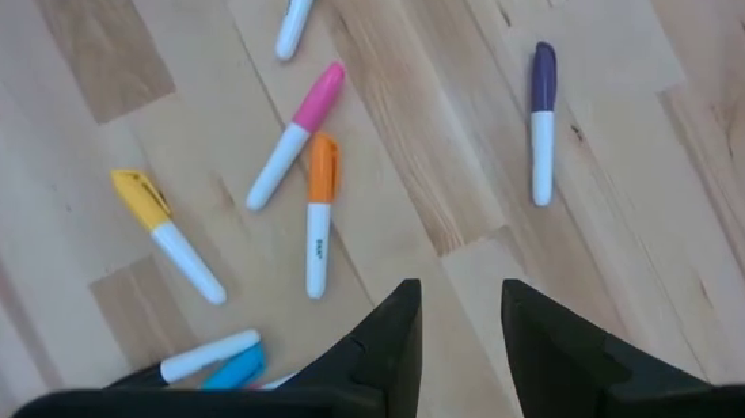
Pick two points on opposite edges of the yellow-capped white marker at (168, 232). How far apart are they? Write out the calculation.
Real size ≈ 8.8 cm
Endpoints: (122, 170), (222, 303)
Size in the image = √((222 − 122)² + (303 − 170)²) = 166 px
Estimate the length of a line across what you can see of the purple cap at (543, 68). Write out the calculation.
Real size ≈ 3.7 cm
Endpoints: (543, 42), (543, 110)
Size in the image = 110 − 42 = 68 px
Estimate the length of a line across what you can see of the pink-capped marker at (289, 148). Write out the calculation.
Real size ≈ 9.1 cm
Endpoints: (251, 210), (342, 65)
Size in the image = √((342 − 251)² + (210 − 65)²) = 171 px
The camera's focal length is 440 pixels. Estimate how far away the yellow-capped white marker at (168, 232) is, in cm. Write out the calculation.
Depth = focal length × real size / size in the image = 440 × 8.8 / 166 = 23.3 cm
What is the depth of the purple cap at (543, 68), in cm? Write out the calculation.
Depth = focal length × real size / size in the image = 440 × 3.7 / 68 = 23.9 cm
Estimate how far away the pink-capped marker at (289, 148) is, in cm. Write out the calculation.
Depth = focal length × real size / size in the image = 440 × 9.1 / 171 = 23.4 cm
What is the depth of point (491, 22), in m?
0.247
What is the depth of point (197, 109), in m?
0.239
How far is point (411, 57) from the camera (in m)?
0.245
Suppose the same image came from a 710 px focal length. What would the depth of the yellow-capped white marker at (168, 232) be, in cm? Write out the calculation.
Depth = focal length × real size / size in the image = 710 × 8.8 / 166 = 37.6 cm
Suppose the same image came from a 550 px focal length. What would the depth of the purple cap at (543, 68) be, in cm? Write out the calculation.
Depth = focal length × real size / size in the image = 550 × 3.7 / 68 = 29.9 cm
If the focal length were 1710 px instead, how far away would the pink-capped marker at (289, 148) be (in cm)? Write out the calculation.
Depth = focal length × real size / size in the image = 1710 × 9.1 / 171 = 91.0 cm
